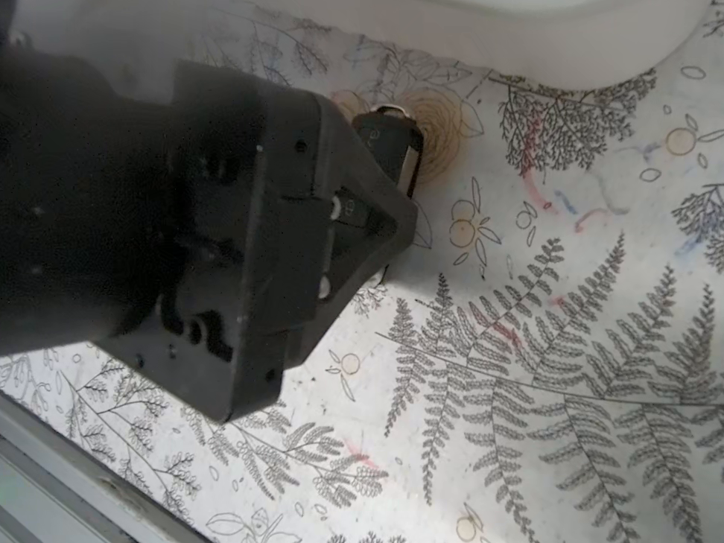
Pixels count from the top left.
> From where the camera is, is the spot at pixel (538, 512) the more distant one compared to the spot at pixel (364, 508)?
Nope.
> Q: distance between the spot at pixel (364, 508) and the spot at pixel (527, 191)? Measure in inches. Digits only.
5
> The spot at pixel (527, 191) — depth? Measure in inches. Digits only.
7
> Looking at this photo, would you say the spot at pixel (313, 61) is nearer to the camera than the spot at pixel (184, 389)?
Nope.
